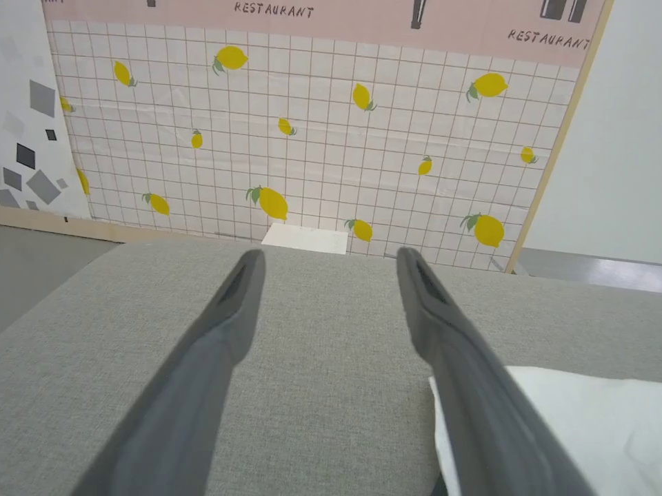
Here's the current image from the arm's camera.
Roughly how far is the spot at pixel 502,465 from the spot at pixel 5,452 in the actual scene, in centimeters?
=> 28.4 centimeters
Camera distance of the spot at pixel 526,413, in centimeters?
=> 7.4 centimeters
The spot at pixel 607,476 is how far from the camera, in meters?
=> 0.219 meters
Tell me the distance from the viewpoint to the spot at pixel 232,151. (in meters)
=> 0.882 meters
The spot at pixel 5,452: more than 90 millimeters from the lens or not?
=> yes
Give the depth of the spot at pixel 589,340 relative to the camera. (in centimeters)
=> 33.5 centimeters
